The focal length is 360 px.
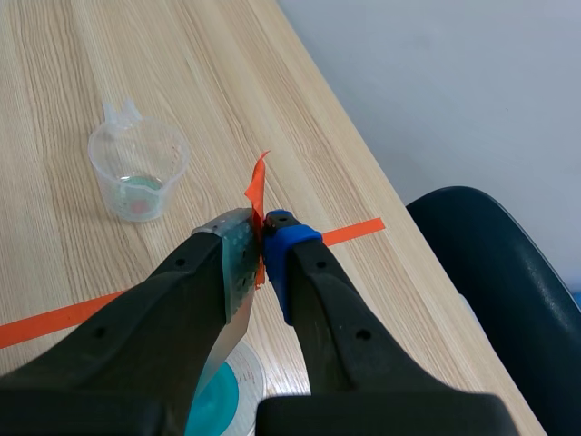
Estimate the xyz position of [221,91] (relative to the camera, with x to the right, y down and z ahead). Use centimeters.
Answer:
(-11.8, -19.7, 55.8)

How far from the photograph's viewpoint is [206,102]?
535 millimetres

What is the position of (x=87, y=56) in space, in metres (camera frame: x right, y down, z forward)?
(-0.296, -0.226, 0.497)

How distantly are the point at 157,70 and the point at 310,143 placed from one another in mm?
257

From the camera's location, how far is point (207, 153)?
48.7cm

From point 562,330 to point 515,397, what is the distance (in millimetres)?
117

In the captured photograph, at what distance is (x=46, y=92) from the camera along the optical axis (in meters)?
0.446

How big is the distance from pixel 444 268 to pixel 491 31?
593 mm

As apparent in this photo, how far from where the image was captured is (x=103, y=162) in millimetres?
375

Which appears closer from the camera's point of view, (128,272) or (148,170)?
(128,272)

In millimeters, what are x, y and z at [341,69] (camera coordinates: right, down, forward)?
(121, -387, 934)

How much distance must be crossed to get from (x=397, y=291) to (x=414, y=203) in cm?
18.7

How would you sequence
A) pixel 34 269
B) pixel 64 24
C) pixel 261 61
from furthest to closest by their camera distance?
pixel 261 61 → pixel 64 24 → pixel 34 269

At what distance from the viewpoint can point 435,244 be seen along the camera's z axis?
1.890 ft

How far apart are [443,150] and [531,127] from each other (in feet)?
0.772

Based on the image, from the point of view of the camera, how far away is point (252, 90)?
0.586 m

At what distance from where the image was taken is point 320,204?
51.4cm

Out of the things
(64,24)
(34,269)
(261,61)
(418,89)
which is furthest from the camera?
(418,89)

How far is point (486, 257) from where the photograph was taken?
53.6cm

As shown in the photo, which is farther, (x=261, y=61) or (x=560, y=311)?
(x=261, y=61)

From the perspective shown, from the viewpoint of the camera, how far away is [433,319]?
0.484m

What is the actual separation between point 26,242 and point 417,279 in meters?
0.475

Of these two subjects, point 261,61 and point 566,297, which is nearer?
point 566,297
